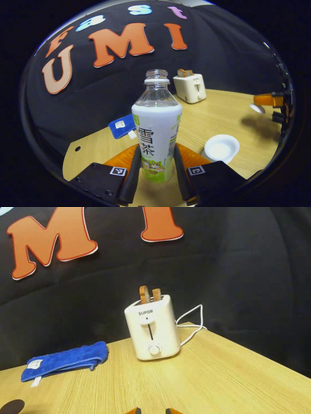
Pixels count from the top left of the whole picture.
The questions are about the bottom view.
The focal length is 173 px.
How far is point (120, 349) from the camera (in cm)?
62.6
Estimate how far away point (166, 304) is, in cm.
41.8
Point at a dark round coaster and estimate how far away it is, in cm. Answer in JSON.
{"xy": [12, 408], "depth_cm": 31.5}
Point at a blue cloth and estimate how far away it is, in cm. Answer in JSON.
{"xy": [67, 358], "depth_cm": 56.5}
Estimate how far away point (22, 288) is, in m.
0.531
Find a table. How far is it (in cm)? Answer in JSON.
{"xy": [236, 389], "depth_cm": 26.0}
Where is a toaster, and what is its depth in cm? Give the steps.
Pixel: (152, 326)
Opposite edges: (130, 334), (175, 323)
Apparent span = √((175 − 130)² + (334 − 323)²) = 46 px
Actual span ≈ 12.2 cm
Distance = focal length × actual span ÷ apparent span = 173 × 12.2 ÷ 46 = 45.9 cm
